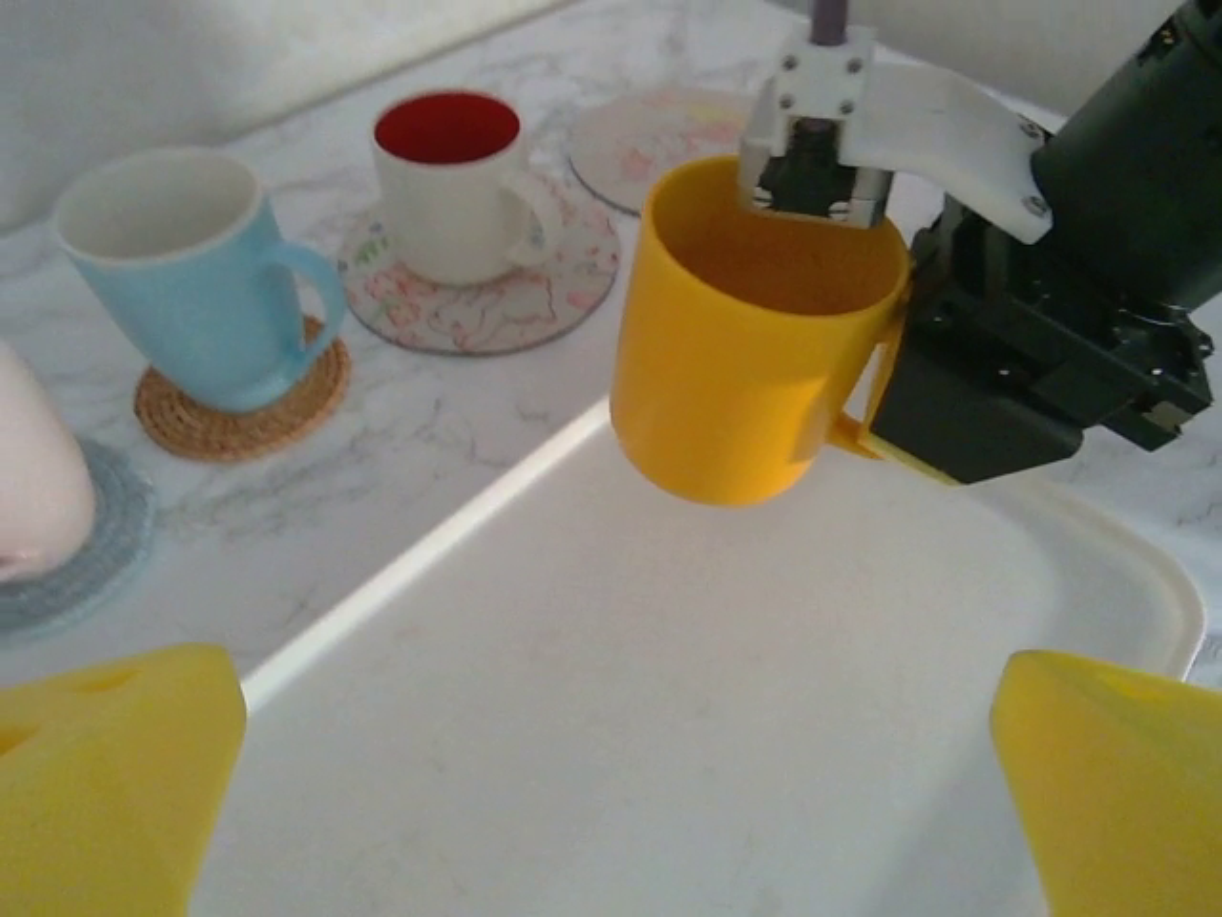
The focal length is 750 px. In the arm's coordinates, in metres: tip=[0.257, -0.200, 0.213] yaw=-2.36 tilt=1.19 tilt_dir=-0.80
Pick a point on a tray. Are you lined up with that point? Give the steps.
Tray: at (613, 698)
Spot straight below the gripper: (599, 909)
Gap right in the picture ≈ 0.004 m
Gap up in the picture ≈ 0.074 m
Picture right, in the arm's axes = (cos(yaw), sin(yaw)) = (cos(-2.36), sin(-2.36)) = (-0.710, -0.704)
Picture up, in the arm's axes = (-sin(yaw), cos(yaw)) = (0.704, -0.710)
Move = gap right × picture right + gap up × picture up = 0.004 × (-0.710, -0.704) + 0.074 × (0.704, -0.710) = (0.049, -0.055) m
New position = tip + move = (0.257, -0.200) + (0.049, -0.055) = (0.306, -0.255) m
Length of the move = √(0.049² + (-0.055)²) = 0.074 m
Lined up (within 0.02 m)? 0.074 ≥ 0.02, so no
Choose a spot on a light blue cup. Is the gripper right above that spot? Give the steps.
Light blue cup: at (167, 230)
Spot straight below the gripper: (599, 909)
Gap right in the picture ≈ -0.210 m
Gap up in the picture ≈ 0.259 m
Picture right, in the arm's axes = (cos(yaw), sin(yaw)) = (cos(-2.36), sin(-2.36)) = (-0.710, -0.704)
Picture up, in the arm's axes = (-sin(yaw), cos(yaw)) = (0.704, -0.710)
Move = gap right × picture right + gap up × picture up = -0.210 × (-0.710, -0.704) + 0.259 × (0.704, -0.710) = (0.331, -0.036) m
New position = tip + move = (0.257, -0.200) + (0.331, -0.036) = (0.588, -0.236) m
Length of the move = √(0.331² + (-0.036)²) = 0.333 m
Lined up (within 0.02 m)? 0.333 ≥ 0.02, so no
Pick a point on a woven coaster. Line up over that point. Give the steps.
Woven coaster: at (48, 602)
Spot straight below the gripper: (599, 909)
Gap right in the picture ≈ -0.236 m
Gap up in the picture ≈ 0.106 m
Picture right, in the arm's axes = (cos(yaw), sin(yaw)) = (cos(-2.36), sin(-2.36)) = (-0.710, -0.704)
Picture up, in the arm's axes = (-sin(yaw), cos(yaw)) = (0.704, -0.710)
Move = gap right × picture right + gap up × picture up = -0.236 × (-0.710, -0.704) + 0.106 × (0.704, -0.710) = (0.242, 0.091) m
New position = tip + move = (0.257, -0.200) + (0.242, 0.091) = (0.499, -0.109) m
Length of the move = √(0.242² + 0.091²) = 0.259 m
Lined up before the move (within 0.02 m)? 0.259 ≥ 0.02, so no
